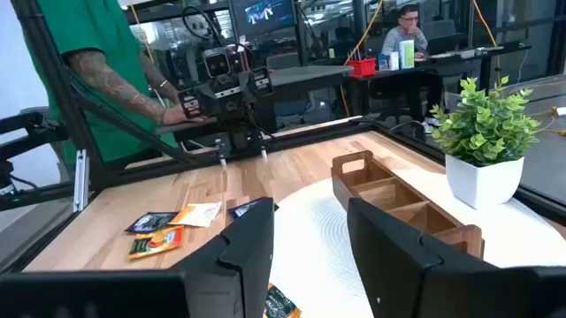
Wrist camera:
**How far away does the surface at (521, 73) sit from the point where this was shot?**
Roughly 141.1 inches from the viewpoint.

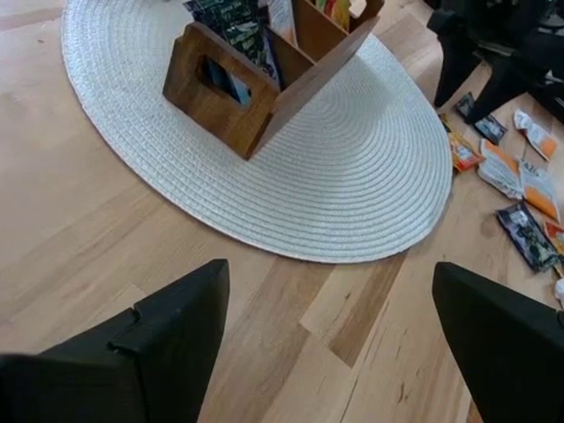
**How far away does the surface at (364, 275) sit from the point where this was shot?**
Roughly 10.9 inches from the viewpoint.

